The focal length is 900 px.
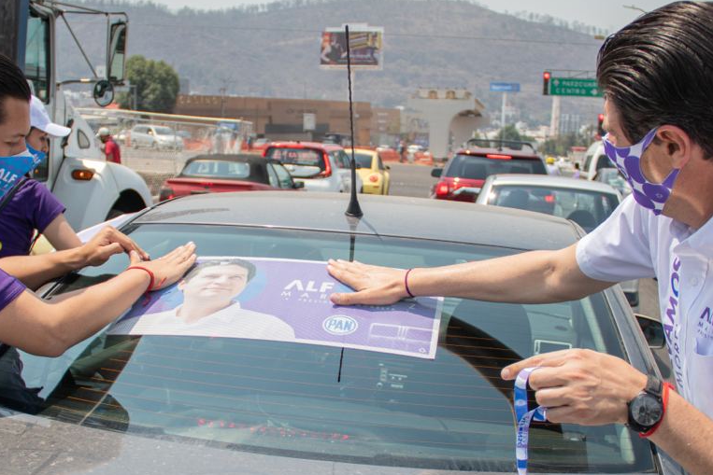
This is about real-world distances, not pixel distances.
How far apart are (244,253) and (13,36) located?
3.74 meters

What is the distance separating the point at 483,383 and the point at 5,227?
87.7 inches

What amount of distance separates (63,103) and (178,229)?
677 cm

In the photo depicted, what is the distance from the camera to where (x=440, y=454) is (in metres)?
1.91

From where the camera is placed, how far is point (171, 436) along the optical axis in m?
1.91

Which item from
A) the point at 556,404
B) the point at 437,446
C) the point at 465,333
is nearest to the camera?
the point at 556,404

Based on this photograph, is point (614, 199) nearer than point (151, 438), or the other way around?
point (151, 438)

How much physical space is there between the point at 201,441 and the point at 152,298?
56cm

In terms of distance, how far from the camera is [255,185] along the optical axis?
13599 millimetres

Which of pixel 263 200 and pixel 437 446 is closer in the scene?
pixel 437 446

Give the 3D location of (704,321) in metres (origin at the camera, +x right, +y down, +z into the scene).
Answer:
(0.67, 0.16, 1.78)

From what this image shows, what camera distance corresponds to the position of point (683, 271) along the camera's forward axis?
189 centimetres

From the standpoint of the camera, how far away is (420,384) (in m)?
2.17

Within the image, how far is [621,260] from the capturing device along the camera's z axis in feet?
7.64

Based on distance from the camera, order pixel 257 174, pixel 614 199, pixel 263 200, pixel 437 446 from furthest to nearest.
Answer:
pixel 257 174
pixel 614 199
pixel 263 200
pixel 437 446

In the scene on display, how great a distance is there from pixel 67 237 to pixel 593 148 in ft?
65.5

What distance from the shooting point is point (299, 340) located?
2.16 meters

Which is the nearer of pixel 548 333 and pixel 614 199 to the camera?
pixel 548 333

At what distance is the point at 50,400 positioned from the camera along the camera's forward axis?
2.09 metres

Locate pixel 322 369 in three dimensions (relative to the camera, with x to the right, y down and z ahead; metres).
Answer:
(-0.08, 0.32, 2.18)

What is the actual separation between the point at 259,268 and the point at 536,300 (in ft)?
2.44

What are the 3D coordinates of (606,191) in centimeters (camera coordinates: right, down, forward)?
(249, -45, 922)

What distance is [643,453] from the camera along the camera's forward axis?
197 cm
